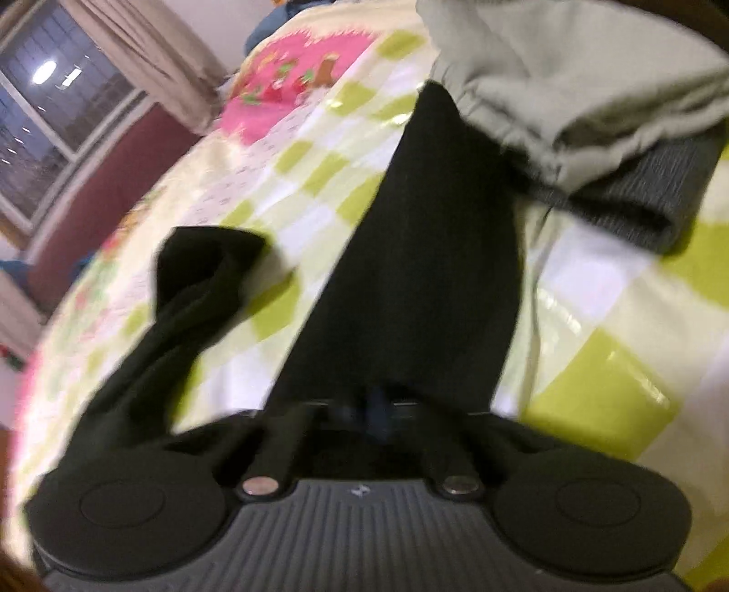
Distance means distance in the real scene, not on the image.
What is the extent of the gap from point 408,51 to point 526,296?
0.386m

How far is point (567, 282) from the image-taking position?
147 millimetres

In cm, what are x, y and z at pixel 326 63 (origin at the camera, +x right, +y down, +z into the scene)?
(-5.2, -37.8, 43.1)

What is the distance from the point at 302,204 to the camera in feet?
1.070

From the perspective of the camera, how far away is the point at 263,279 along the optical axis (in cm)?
29.0

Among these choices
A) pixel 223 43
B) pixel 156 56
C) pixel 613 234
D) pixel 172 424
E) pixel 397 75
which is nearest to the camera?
pixel 613 234

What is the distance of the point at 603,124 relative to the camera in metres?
0.112

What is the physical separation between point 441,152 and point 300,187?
0.228 meters

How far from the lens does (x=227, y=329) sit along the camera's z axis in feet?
0.892

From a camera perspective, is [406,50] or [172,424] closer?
[172,424]

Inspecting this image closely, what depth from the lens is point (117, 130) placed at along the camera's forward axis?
4.722 ft

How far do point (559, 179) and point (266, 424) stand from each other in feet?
0.523

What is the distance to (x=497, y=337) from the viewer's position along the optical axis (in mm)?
141

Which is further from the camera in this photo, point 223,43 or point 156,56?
point 223,43

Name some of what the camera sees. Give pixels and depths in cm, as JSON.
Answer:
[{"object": "grey garment", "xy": [570, 82], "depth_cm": 13.6}]

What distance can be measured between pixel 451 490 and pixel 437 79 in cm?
25.1

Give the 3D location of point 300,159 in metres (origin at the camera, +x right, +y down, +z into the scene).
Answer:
(-0.074, -0.182, 0.391)

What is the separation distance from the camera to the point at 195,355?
0.264 m
